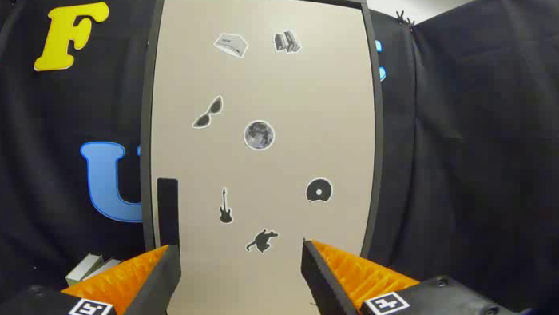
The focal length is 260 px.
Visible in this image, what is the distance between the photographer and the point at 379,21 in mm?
1060

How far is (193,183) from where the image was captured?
34.5 centimetres

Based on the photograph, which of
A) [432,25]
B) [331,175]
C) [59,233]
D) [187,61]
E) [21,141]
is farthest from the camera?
[432,25]

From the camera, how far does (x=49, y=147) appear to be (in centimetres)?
61.5

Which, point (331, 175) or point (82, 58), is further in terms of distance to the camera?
point (82, 58)

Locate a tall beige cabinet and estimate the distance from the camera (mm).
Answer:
[264,156], 361 mm

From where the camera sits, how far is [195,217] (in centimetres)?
34.8

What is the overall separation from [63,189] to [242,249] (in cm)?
70.6

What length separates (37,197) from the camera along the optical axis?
601 mm

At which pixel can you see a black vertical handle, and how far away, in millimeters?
(168,212), 338 millimeters

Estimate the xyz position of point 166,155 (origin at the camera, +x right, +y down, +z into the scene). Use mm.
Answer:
(-154, -1, 335)

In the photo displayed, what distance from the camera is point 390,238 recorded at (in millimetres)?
1177

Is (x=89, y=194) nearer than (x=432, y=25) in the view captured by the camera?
Yes

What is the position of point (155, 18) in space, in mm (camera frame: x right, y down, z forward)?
(-184, -242, 314)

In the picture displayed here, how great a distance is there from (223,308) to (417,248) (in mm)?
1046

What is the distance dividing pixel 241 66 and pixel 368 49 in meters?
0.211

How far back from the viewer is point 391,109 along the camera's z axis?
110.2 cm

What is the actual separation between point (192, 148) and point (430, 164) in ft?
3.528

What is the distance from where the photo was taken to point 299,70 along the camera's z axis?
0.360 m
